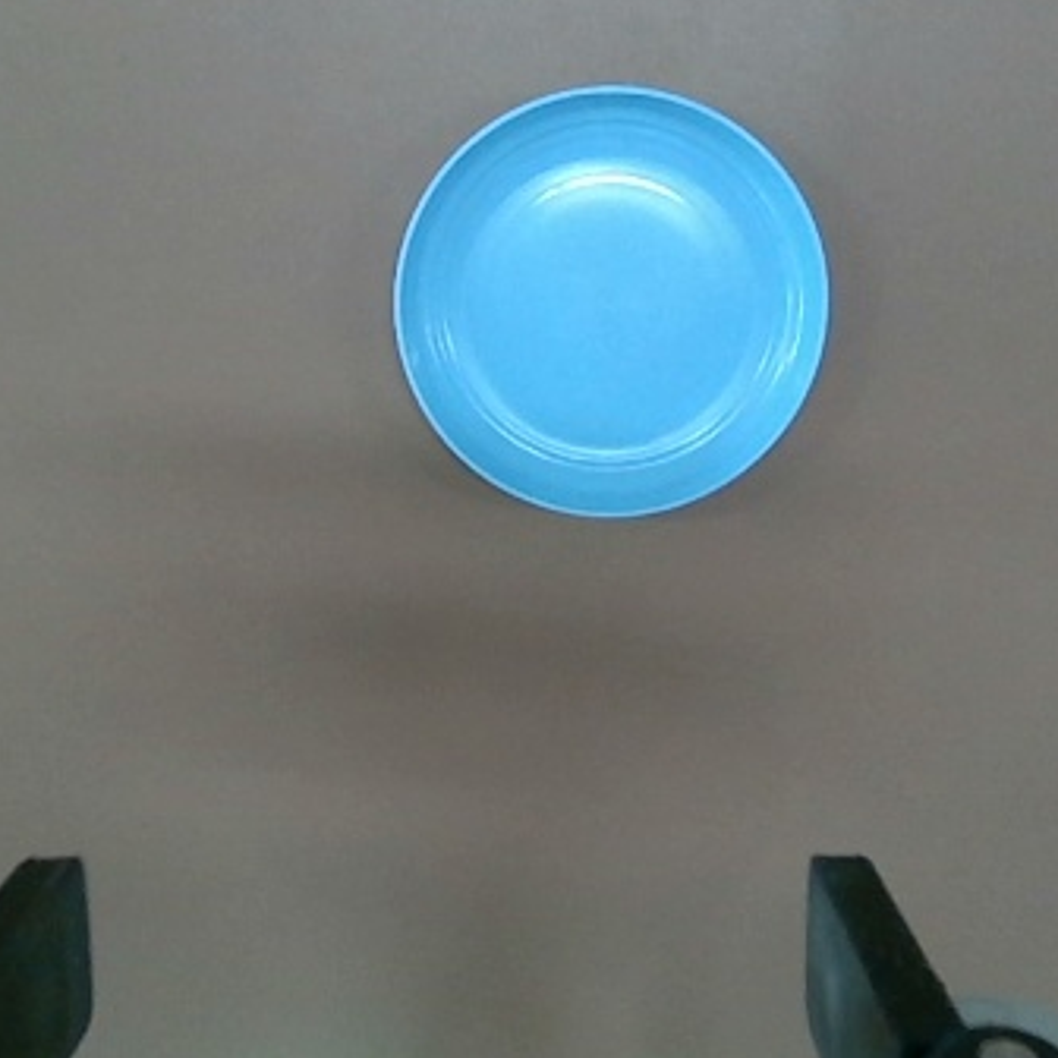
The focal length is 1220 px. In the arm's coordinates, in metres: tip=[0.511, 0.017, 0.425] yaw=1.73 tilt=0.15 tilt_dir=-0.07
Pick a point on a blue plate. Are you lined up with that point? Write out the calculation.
Blue plate: pixel (615, 269)
Spot straight below the gripper: (537, 348)
Gap right in the image ~ 0.037 m
Gap up in the image ~ 0.036 m
Image right, in the arm's axes = (cos(yaw), sin(yaw)) = (cos(1.73), sin(1.73)) = (-0.159, 0.987)
Image up, in the arm's axes = (-sin(yaw), cos(yaw)) = (-0.987, -0.159)
Move = gap right * image right + gap up * image up = 0.037 * (-0.159, 0.987) + 0.036 * (-0.987, -0.159) = (-0.041, 0.031) m
Target = tip + move = (0.511, 0.017) + (-0.041, 0.031) = (0.470, 0.048) m
Distance to move = sqrt((-0.041)**2 + 0.031**2) = 0.051 m
Lined up (within 0.02 m)? 0.051 >= 0.02, so no
